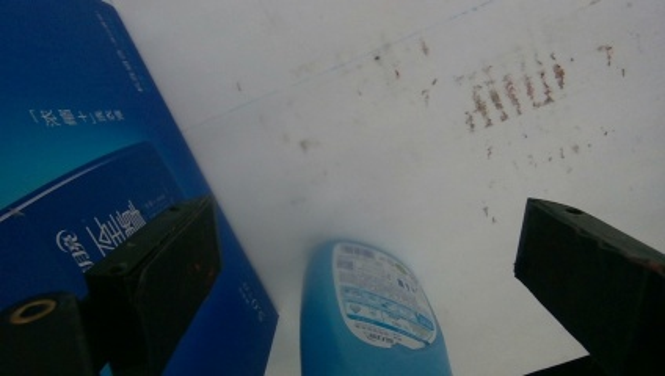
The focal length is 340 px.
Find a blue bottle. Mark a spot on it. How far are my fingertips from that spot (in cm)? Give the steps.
Where the fingertips would meet: pixel (361, 211), depth ~ 11.4 cm
Blue bottle: pixel (370, 331), depth ~ 16.6 cm
Ahead = object depth - fingertip depth = 16.6 - 11.4 = 5.2 cm
Right of the fingertips ~ 0.9 cm
Down from the fingertips ~ 6.2 cm
Total distance = sqrt(ahead**2 + right**2 + down**2) = sqrt(5.2**2 + 0.9**2 + 6.2**2) = 8.1 cm
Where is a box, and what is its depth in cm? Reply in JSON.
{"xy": [98, 165], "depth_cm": 14.4}
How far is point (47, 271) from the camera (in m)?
0.105
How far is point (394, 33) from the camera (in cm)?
22.3
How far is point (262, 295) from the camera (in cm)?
26.1
